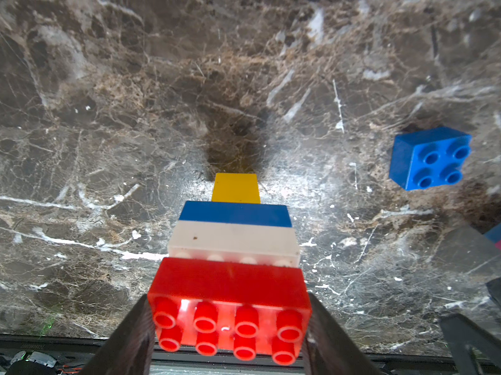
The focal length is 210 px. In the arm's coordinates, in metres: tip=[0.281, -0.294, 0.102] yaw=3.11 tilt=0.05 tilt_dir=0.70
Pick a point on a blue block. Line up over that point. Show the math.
Blue block: pixel (430, 154)
Spot straight below the gripper: (227, 307)
Offset right in the picture ≈ 0.122 m
Offset up in the picture ≈ 0.045 m
Picture right, in the arm's axes = (cos(yaw), sin(yaw)) = (cos(3.11), sin(3.11)) = (-1.000, 0.032)
Picture up, in the arm's axes = (-sin(yaw), cos(yaw)) = (-0.032, -1.000)
Move = offset right × picture right + offset up × picture up = 0.122 × (-1.000, 0.032) + 0.045 × (-0.032, -1.000) = (-0.123, -0.041) m
New position = tip + move = (0.281, -0.294) + (-0.123, -0.041) = (0.158, -0.335) m
Length of the move = √((-0.123)² + (-0.041)²) = 0.130 m
Already lined up (within 0.02 m)? 0.130 ≥ 0.02, so no
